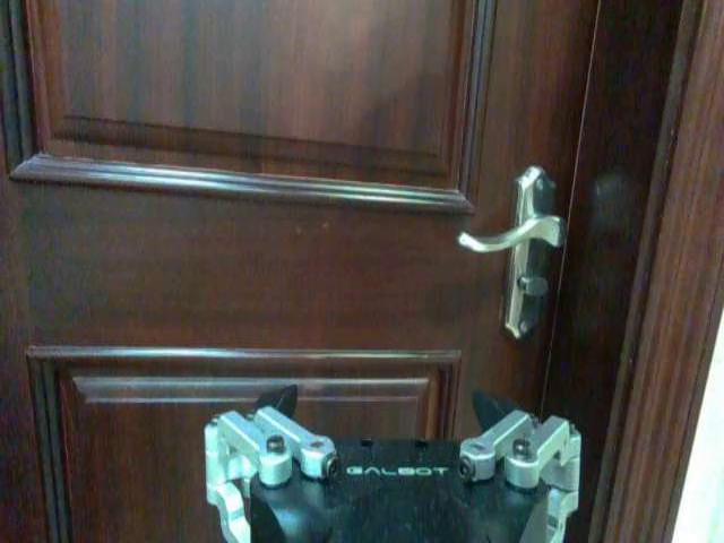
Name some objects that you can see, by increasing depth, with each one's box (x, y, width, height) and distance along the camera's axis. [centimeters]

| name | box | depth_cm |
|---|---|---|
| brown wooden door | [3, 0, 593, 542] | 38.1 |
| silver door handle | [458, 166, 108, 172] | 38.4 |

